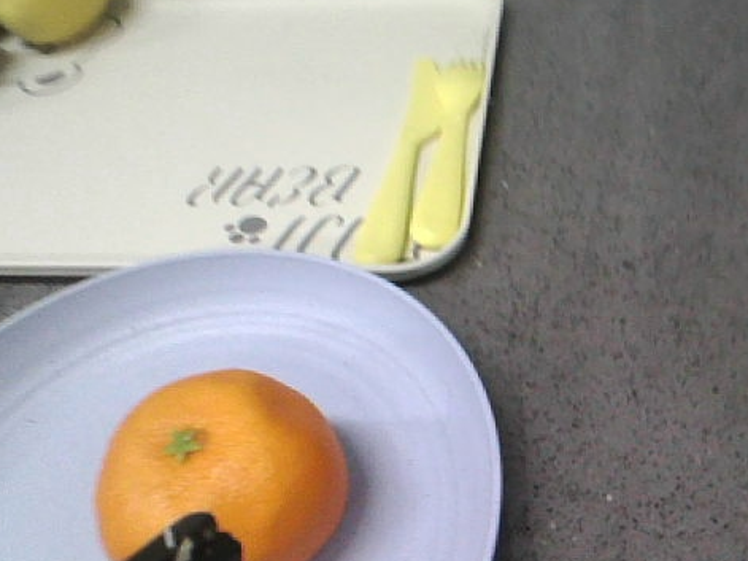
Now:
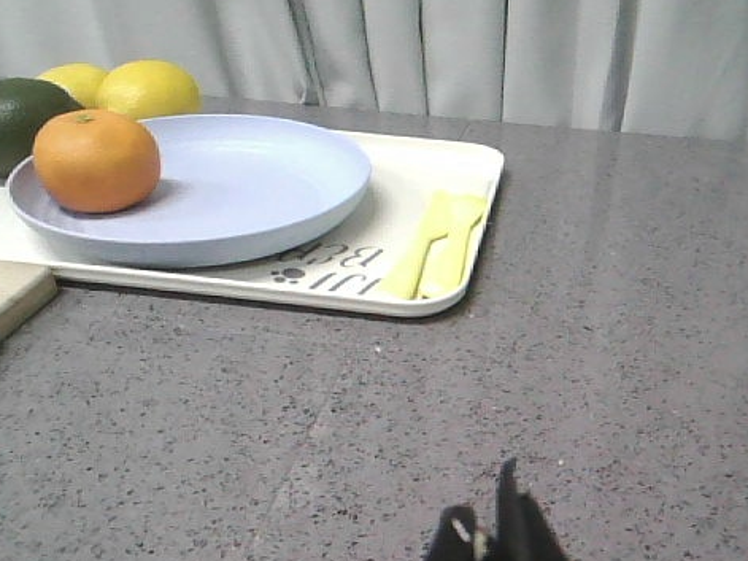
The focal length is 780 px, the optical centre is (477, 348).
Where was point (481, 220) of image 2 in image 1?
[481, 100]
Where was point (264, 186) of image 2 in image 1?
[206, 80]
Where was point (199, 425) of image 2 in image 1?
hidden
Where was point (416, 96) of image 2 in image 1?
out of view
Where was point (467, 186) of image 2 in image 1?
[458, 43]
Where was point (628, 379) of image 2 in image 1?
[685, 343]
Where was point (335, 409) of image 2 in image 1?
hidden
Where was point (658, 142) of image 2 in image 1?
out of view
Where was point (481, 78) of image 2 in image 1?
out of view
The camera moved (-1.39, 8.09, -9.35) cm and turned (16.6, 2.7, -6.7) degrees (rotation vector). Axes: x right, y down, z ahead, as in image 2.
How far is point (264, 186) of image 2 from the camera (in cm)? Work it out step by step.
Match in image 1: (206, 80)
Lens distortion: small
Corrected for the turn = (206, 80) rotated by (-16.6, -2.7, 6.7) degrees = (201, 283)
Shift in y = 283 - 186 = 97 px
Pixels from centre = 283 - 348 = -65 px
Depth = (focal length * move down - pixels from centre * move ahead) / shift = (780 * 8.09 - (-65) * (-9.35)) / 97 = (6310.2 - 607.75) / 97 = 5702.45 / 97 = 58.8 cm
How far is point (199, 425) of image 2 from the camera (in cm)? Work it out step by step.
Match in image 1: hidden, so can't triangulate
Estimated depth: about 34.8 cm
